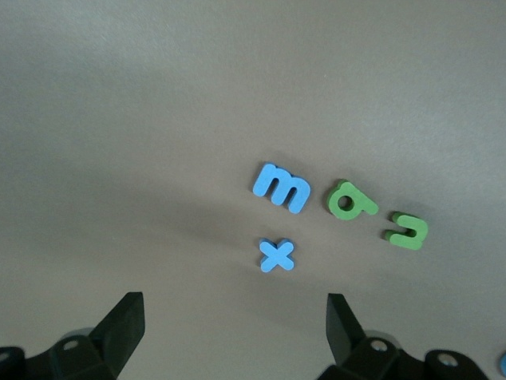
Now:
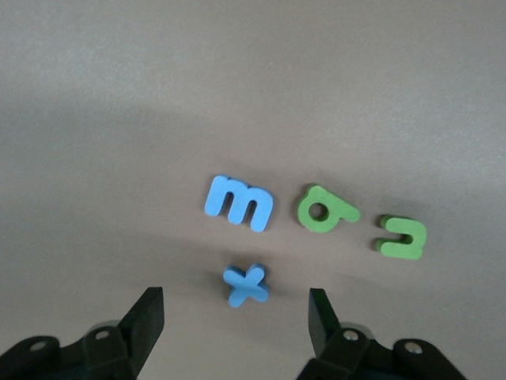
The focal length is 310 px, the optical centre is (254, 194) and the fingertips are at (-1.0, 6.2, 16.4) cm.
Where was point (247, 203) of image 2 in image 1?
[289, 189]
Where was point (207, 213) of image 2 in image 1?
[254, 193]
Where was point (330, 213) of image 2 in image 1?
[354, 205]
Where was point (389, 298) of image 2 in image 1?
[388, 278]
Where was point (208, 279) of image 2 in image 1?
[245, 246]
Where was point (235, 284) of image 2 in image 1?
[268, 253]
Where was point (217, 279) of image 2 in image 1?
[253, 248]
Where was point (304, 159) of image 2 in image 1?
[338, 157]
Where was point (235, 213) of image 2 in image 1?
[278, 196]
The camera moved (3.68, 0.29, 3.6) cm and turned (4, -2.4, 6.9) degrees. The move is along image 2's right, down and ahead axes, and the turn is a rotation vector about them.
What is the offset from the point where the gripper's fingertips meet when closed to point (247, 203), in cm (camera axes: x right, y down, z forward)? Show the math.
Same point in image 1: (289, 189)
Lens distortion: small
Without the rotation = (289, 189) rotated by (-4, 2.4, -6.9) degrees = (303, 206)
Disparity in x = 303 - 247 = 56 px
Pixels from centre = 303 - 254 = 49 px
Depth = (focal length * move right - pixels from centre * move ahead) / disparity = (310 * 3.68 - 49 * 3.6) / 56 = (1140.8 - 176.4) / 56 = 964.4 / 56 = 17.2 cm
Right of the camera = (x - centre x) * depth / focal length = (247 - 254) * 17.2 / 310 = -0.4 cm
Down from the camera = (y - centre y) * depth / focal length = (203 - 194) * 17.2 / 310 = 0.5 cm
Offset = (right, down, depth) - fingertips = (-0.4, 0.5, 17.2) - (-1.0, 6.2, 16.4) = (0.6, -5.7, 0.8) cm
Between the fingers? no
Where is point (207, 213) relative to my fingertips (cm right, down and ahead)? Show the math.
Same point in image 1: (254, 193)
Lens distortion: small
Without the rotation = (254, 193) rotated by (-4, 2.4, -6.9) degrees = (268, 214)
Disparity in x = 268 - 207 = 61 px
Pixels from centre = 268 - 254 = 14 px
Depth = (focal length * move right - pixels from centre * move ahead) / disparity = (310 * 3.68 - 14 * 3.6) / 61 = (1140.8 - 50.4) / 61 = 1090.4 / 61 = 17.9 cm
Right of the camera = (x - centre x) * depth / focal length = (207 - 254) * 17.9 / 310 = -2.7 cm
Down from the camera = (y - centre y) * depth / focal length = (213 - 194) * 17.9 / 310 = 1.1 cm
Offset = (right, down, depth) - fingertips = (-2.7, 1.1, 17.9) - (-1.0, 6.2, 16.4) = (-1.7, -5.1, 1.5) cm
Between the fingers? no
